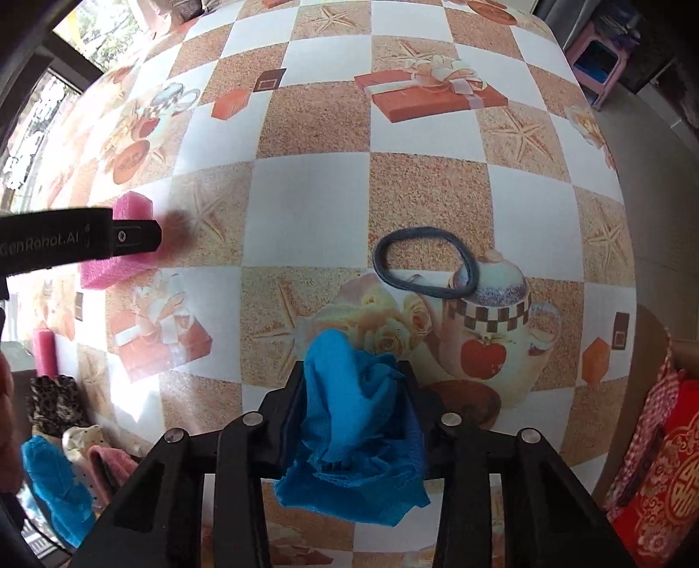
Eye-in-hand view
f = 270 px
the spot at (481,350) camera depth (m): 0.125
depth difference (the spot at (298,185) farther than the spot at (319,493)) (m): 0.053
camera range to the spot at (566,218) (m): 0.121
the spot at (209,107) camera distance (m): 0.141
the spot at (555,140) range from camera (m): 0.122
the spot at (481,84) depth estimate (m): 0.127
